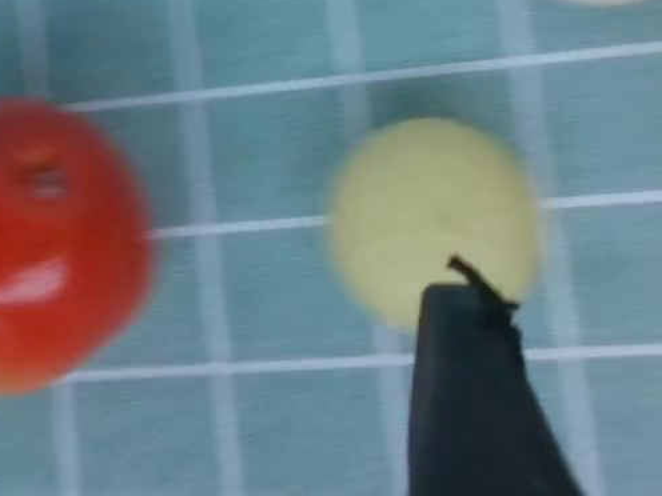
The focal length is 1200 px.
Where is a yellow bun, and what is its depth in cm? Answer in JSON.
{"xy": [433, 200], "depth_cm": 30.3}
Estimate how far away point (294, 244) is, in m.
0.340
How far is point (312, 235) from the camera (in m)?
0.339
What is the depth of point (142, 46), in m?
0.358
